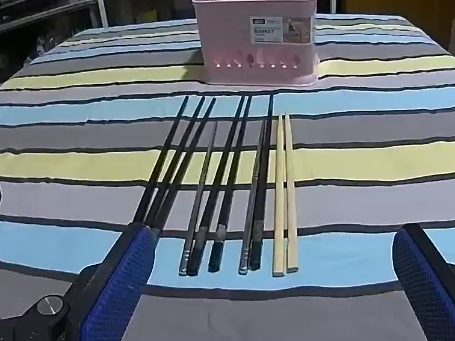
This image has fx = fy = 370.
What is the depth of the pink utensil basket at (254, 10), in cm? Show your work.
Physical size ~ 14.1 cm
Edges: (196, 21), (314, 23)
Apparent size = sqrt((314 - 196)**2 + (23 - 21)**2) = 118 px
Depth = focal length * physical size / apparent size = 370 * 14.1 / 118 = 44.2 cm
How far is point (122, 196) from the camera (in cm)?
29.1
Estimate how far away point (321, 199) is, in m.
0.279
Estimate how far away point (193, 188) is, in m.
0.299
